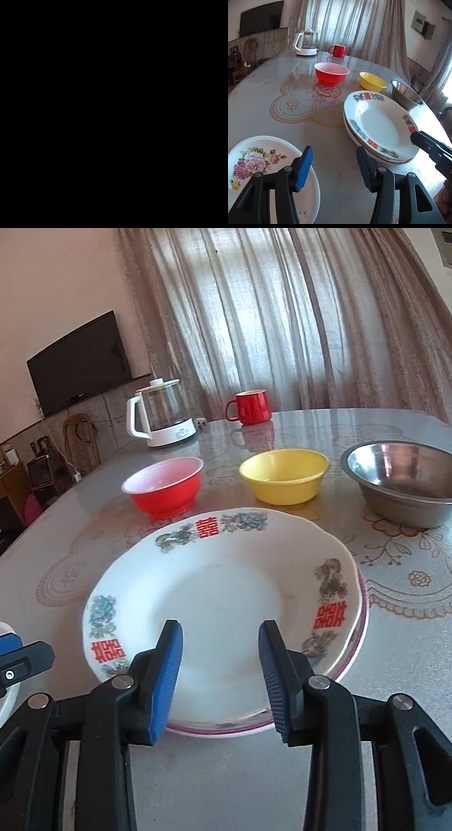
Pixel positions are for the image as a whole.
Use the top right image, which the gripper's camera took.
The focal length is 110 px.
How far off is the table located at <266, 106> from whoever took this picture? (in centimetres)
20.3

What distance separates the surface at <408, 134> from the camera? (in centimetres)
21.4

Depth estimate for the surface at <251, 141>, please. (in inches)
4.4

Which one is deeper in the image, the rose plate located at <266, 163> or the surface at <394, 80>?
surface at <394, 80>

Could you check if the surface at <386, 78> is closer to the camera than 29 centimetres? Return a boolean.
False

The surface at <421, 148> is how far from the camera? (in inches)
4.6

